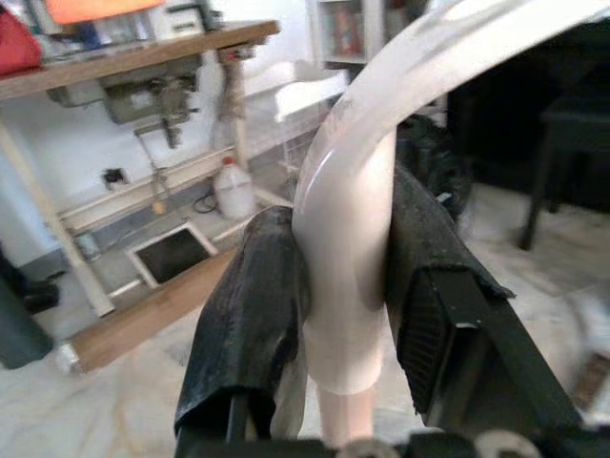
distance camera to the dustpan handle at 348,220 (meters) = 0.07
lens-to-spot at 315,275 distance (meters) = 0.08
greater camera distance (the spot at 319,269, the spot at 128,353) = spot at 128,353
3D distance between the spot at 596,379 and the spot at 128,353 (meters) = 1.13
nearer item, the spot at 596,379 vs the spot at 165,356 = spot at 596,379
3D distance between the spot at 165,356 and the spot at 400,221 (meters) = 1.08
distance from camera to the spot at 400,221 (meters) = 0.07
